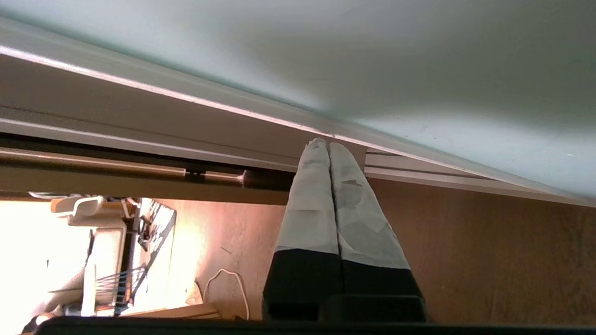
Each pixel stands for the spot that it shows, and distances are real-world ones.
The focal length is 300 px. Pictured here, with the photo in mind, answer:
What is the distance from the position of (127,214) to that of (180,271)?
5.211 ft

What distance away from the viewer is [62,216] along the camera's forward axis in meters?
2.939

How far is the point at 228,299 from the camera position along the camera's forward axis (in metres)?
1.674

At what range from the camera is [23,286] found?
2971mm

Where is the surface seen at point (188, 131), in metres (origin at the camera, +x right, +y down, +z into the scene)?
(-0.232, -0.077, 0.622)

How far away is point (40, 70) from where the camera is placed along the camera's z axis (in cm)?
47.6

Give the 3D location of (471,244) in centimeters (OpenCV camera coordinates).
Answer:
(42.7, 18.8, 73.5)

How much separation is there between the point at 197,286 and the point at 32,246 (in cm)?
223.2

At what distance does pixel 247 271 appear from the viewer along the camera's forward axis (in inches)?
61.18

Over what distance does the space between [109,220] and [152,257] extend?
0.765 meters

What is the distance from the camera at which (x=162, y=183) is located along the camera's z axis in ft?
2.283

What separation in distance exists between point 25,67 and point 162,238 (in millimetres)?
2567

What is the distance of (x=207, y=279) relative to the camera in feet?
6.270

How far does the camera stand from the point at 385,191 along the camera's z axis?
0.954m

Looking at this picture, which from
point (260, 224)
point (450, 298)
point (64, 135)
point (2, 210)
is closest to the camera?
point (64, 135)

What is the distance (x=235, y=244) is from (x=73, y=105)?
4.255ft

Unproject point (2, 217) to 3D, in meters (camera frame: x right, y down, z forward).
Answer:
(-2.890, 0.482, 2.874)

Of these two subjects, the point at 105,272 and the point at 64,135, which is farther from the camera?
the point at 105,272

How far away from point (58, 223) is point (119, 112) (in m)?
3.411

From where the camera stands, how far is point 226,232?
179.1cm

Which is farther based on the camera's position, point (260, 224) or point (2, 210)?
point (2, 210)

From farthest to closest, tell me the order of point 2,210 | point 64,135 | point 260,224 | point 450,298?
1. point 2,210
2. point 260,224
3. point 450,298
4. point 64,135

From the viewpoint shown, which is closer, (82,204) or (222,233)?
(222,233)
